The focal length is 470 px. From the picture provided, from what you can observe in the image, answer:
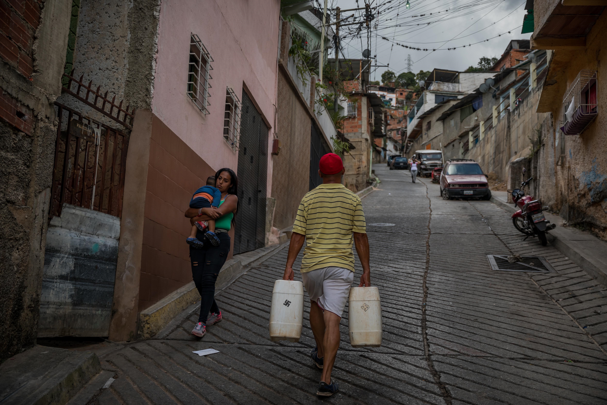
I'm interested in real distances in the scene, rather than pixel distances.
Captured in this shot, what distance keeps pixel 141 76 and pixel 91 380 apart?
9.79ft

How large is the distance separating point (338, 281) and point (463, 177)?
17.6m

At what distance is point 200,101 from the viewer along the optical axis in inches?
261

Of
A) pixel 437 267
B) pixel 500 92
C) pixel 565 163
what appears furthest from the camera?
pixel 500 92

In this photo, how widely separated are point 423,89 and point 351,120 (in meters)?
31.3

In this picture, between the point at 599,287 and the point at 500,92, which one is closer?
the point at 599,287

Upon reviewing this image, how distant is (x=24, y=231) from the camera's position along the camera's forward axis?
11.2 feet

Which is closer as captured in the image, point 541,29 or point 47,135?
point 47,135

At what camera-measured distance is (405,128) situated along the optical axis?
245 feet

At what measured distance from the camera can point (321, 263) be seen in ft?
11.7

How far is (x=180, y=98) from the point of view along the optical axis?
5703 mm

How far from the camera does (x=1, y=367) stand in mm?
3059

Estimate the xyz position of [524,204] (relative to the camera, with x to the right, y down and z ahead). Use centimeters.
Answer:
(475, 4, 1017)

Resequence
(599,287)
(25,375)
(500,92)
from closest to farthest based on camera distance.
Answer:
(25,375)
(599,287)
(500,92)

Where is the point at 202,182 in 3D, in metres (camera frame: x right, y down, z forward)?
(-1.43, -0.28, 6.73)

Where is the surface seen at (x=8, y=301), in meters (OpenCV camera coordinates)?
(-2.01, 0.67, 3.22)

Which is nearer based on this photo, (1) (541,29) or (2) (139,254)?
(2) (139,254)

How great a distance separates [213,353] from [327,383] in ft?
4.41

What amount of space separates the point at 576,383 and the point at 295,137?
439 inches

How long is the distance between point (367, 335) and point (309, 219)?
38.7 inches

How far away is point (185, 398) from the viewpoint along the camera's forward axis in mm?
3273

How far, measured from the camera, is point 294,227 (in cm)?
380

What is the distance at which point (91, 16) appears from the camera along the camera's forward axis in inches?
197
